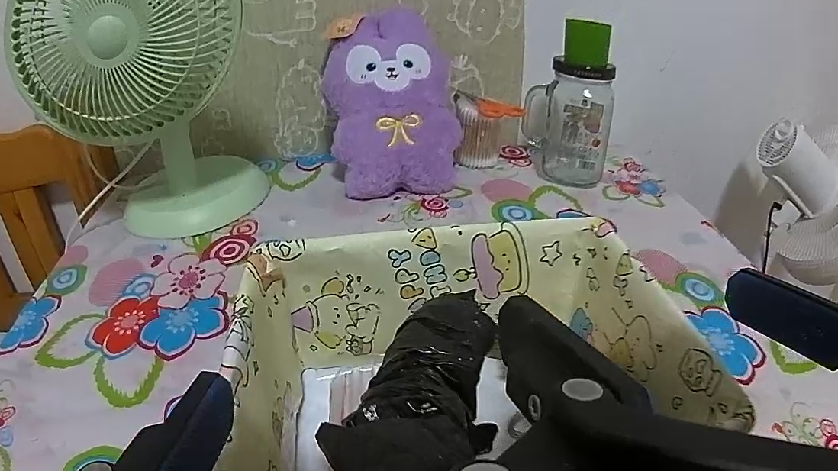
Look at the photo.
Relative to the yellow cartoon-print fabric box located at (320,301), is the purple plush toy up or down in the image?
Up.
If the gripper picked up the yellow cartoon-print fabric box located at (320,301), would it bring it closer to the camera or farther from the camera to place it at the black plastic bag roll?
Closer.
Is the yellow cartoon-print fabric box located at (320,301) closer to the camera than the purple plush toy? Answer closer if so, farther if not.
Closer.
